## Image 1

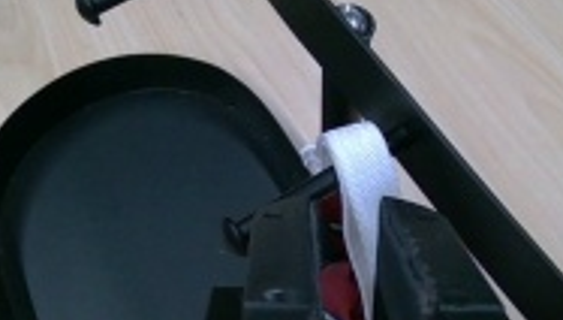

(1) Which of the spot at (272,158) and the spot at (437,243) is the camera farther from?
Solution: the spot at (272,158)
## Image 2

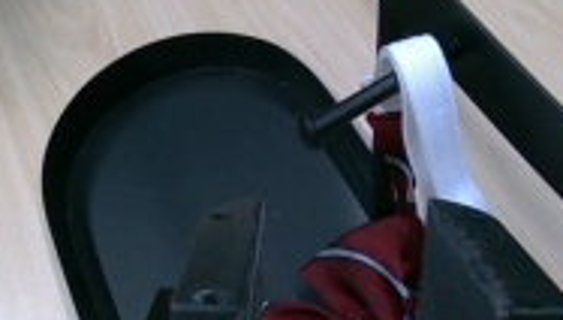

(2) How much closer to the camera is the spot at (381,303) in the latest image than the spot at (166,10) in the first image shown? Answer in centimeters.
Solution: 13 centimetres
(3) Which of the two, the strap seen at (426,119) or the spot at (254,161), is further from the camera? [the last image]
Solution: the spot at (254,161)
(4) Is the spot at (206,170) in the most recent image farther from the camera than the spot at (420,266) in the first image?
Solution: yep
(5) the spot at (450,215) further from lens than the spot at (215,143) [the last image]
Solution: nope
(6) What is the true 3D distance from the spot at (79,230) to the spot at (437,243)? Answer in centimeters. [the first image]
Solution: 27 centimetres
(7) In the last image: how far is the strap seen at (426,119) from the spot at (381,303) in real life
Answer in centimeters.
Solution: 14 centimetres
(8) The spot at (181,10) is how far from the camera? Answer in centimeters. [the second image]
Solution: 42 centimetres
